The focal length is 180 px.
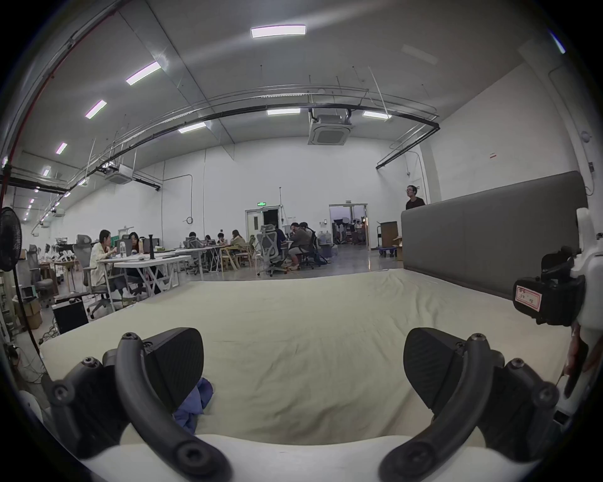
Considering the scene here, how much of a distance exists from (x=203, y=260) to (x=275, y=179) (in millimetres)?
4421

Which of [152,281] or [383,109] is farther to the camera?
[383,109]

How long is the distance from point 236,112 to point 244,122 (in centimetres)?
306.6

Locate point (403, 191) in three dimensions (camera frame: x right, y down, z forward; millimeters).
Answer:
(4856, -2385, 7492)

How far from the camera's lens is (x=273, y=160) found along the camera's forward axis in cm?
715.1

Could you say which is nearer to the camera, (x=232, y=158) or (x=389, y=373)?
(x=389, y=373)

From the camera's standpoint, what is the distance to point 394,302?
74.7cm

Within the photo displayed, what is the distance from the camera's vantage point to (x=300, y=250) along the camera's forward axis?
4.54 m

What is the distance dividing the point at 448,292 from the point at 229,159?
331.64 inches

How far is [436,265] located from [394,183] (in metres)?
7.90

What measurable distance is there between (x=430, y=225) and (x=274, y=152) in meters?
7.45

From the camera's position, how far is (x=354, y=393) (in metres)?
0.28

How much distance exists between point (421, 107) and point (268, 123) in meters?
5.63

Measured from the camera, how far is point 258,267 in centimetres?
470.1

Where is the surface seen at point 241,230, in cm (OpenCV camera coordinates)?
(-248.5, -44.9, 717.0)

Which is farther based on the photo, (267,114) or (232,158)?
(232,158)

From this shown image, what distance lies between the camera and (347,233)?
25.039 feet

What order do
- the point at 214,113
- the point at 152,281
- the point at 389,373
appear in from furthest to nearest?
the point at 214,113
the point at 152,281
the point at 389,373

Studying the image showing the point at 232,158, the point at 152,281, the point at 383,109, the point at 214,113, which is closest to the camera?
the point at 152,281

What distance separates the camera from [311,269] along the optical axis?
4534mm

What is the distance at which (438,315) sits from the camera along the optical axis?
0.53m

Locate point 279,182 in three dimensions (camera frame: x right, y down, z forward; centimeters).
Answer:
(-92.6, -249.8, 721.0)

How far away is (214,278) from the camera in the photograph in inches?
154.86
